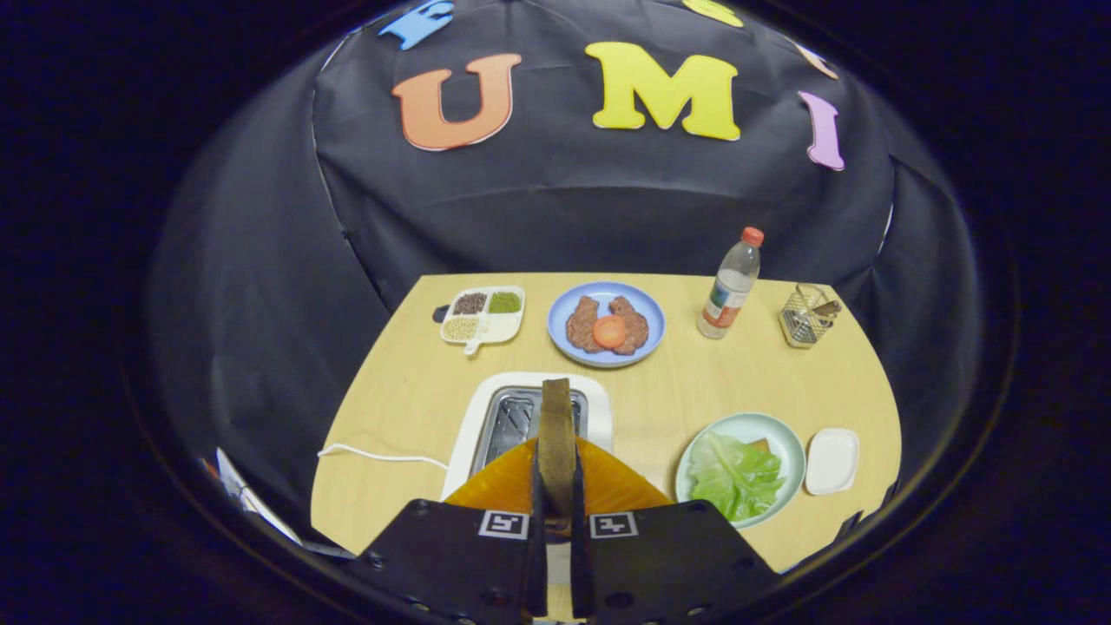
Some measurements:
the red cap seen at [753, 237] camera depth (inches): 12.3
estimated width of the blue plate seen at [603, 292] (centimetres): 20.5
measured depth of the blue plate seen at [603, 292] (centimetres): 54.4
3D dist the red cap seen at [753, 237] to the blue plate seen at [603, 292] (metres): 0.309
